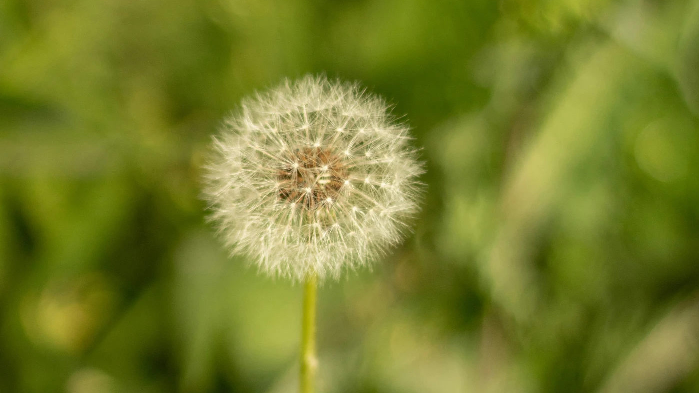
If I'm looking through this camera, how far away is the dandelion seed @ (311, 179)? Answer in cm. Roughly 17.8 cm.
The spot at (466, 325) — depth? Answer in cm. Roughly 31.1 cm.
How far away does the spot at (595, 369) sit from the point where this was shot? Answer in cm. Roughly 30.2 cm.
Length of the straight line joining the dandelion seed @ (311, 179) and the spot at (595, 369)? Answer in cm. Roughly 16.4 cm.
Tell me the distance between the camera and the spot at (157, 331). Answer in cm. Roughly 31.2 cm.
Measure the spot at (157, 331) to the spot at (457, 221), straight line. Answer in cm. Roughly 10.4 cm.
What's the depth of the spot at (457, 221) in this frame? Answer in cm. Roughly 29.4 cm.
